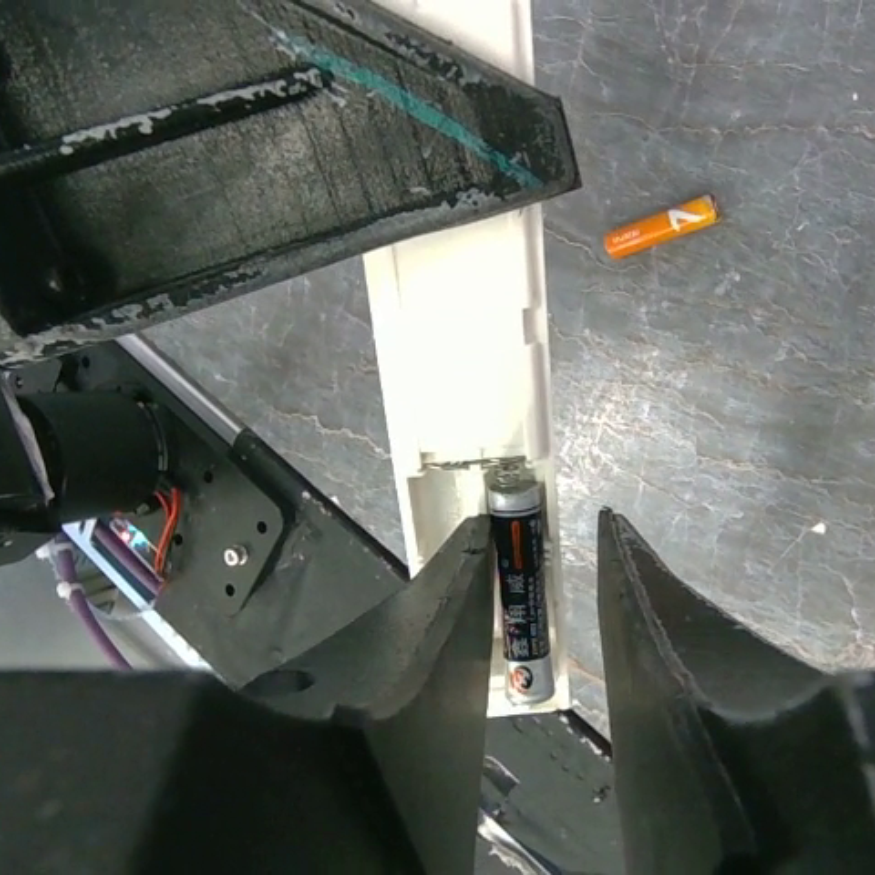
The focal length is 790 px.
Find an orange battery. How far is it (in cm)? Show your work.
Location: (682, 219)
Opposite edges: (605, 247), (715, 207)
Size in the image = sqrt((715 - 605)^2 + (247 - 207)^2) = 117 px
Real size: about 4.2 cm
Depth = focal length * real size / size in the image = 790 * 4.2 / 117 = 28.4 cm
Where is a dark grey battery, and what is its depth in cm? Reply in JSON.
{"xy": [514, 500], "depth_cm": 13.9}
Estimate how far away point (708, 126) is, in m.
0.285
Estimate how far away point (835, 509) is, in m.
0.281
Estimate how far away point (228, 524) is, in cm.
38.4
